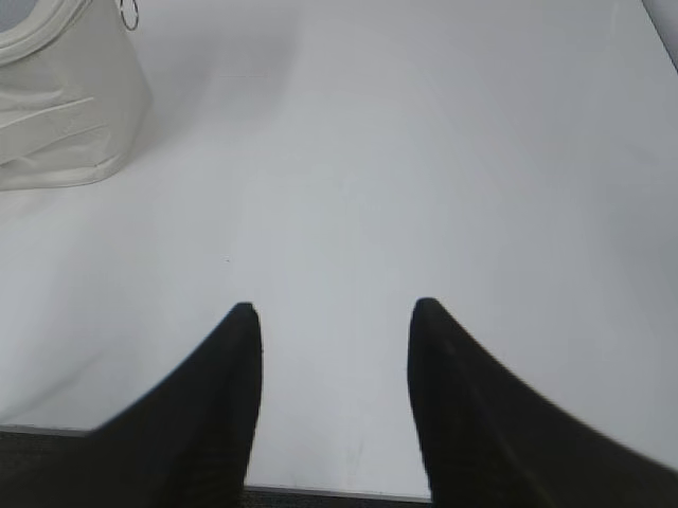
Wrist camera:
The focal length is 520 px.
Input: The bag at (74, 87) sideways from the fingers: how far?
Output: left: 17.4 cm
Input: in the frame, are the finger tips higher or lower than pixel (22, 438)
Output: higher
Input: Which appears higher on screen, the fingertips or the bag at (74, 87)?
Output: the bag at (74, 87)
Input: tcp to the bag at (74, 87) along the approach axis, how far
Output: around 27.4 cm
